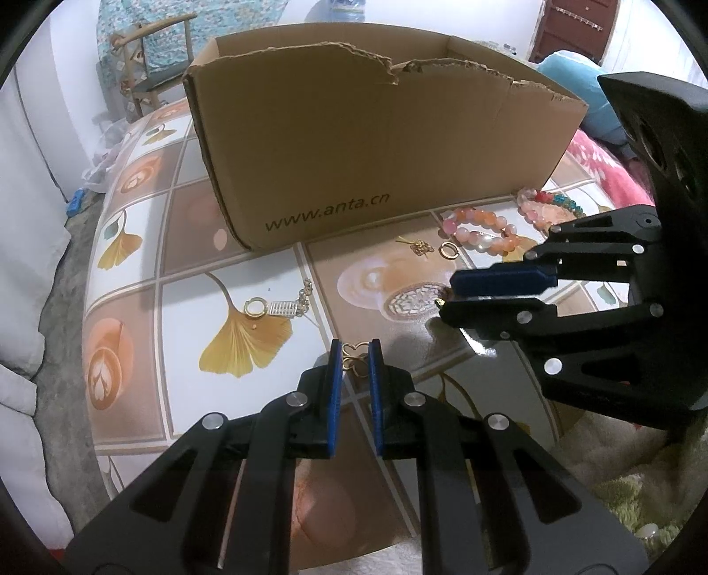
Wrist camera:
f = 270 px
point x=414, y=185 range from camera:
0.159 metres
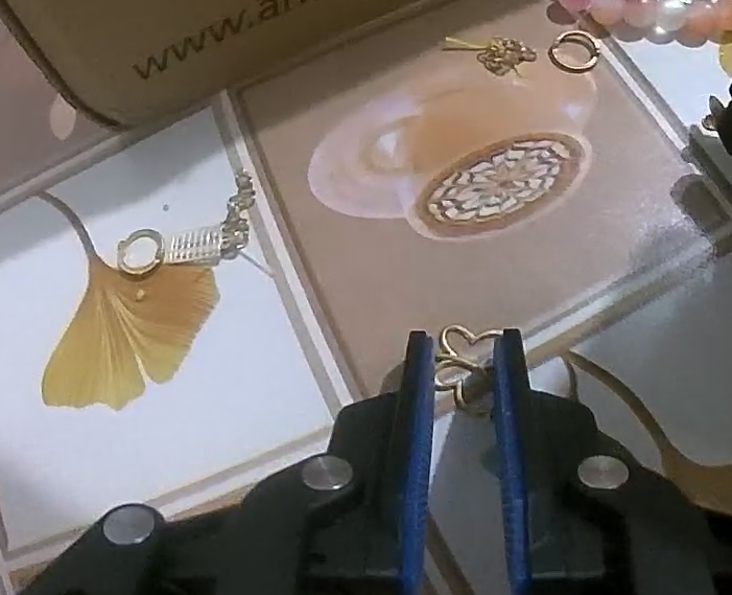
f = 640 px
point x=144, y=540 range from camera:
0.074 metres
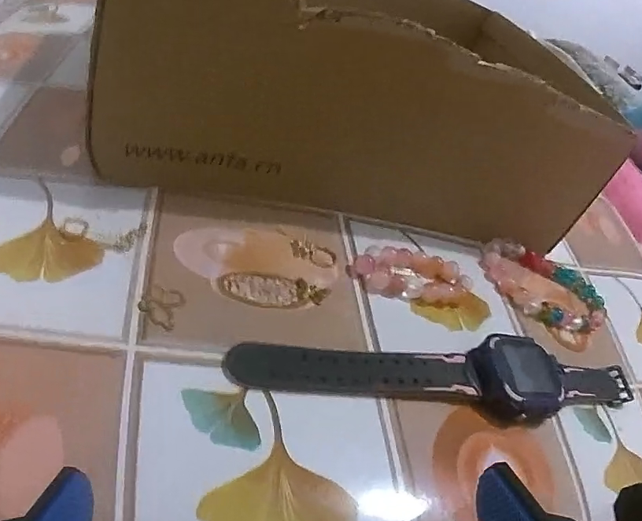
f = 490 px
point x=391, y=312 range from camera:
0.220 metres
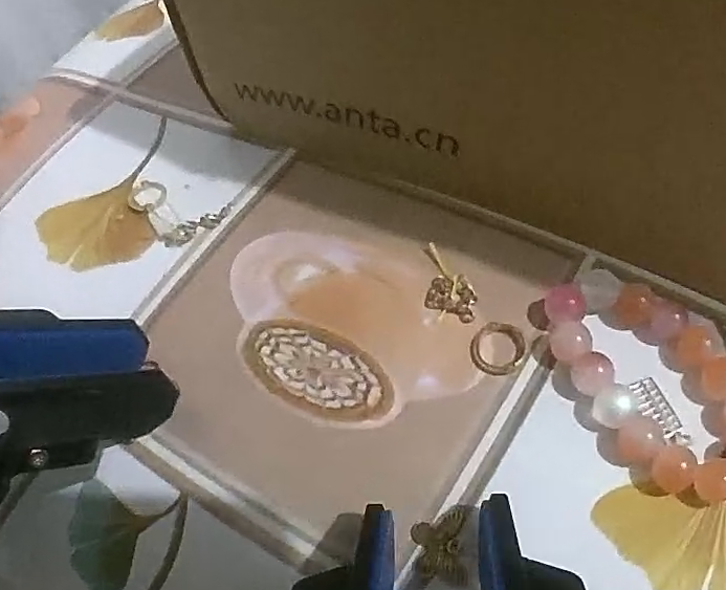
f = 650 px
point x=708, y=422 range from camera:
0.125 metres
